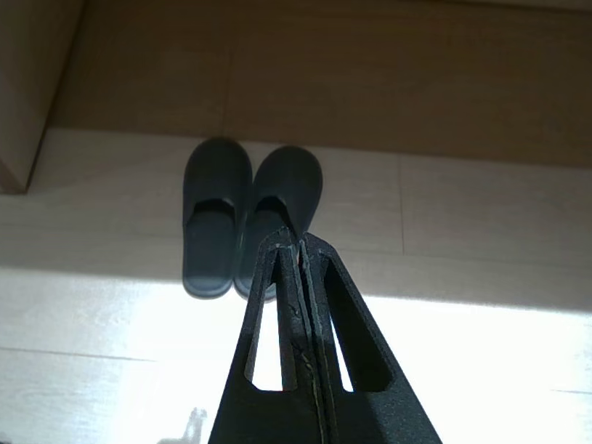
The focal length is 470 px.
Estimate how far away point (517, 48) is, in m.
0.901
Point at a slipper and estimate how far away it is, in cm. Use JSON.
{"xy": [217, 175], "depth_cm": 73.2}
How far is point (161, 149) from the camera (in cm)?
79.5
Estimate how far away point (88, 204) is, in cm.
75.2
